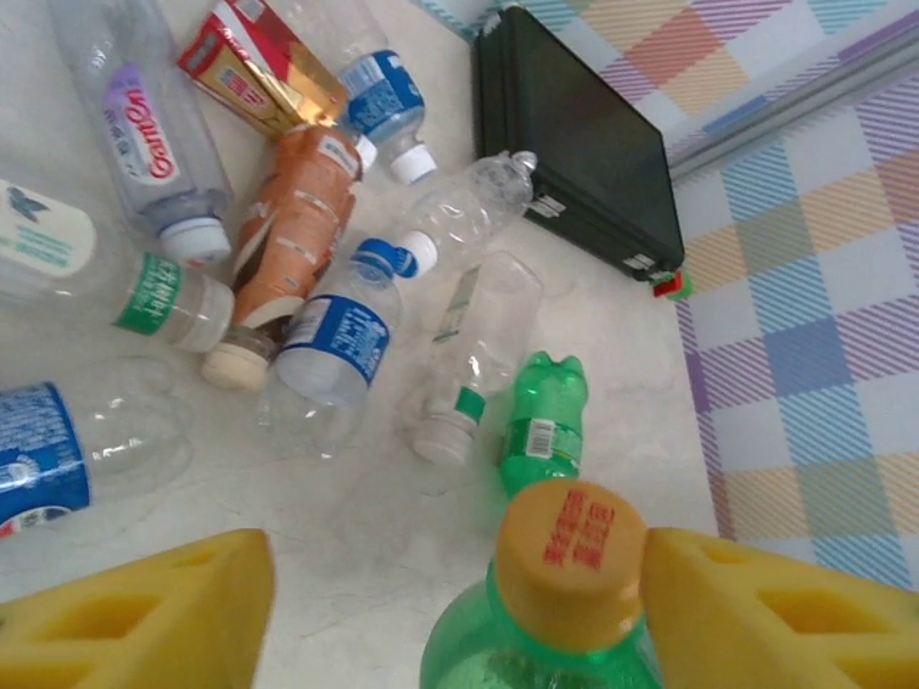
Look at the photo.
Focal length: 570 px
Which direction, as seen by the camera, would carry the blue-capped bottle at 326,365 toward the green-capped bottle at 543,441 rather than away from it: right or left? right
Would shifting the green-capped bottle at 543,441 a little to the left in the picture bring it closer to the blue-capped bottle at 326,365 there? yes
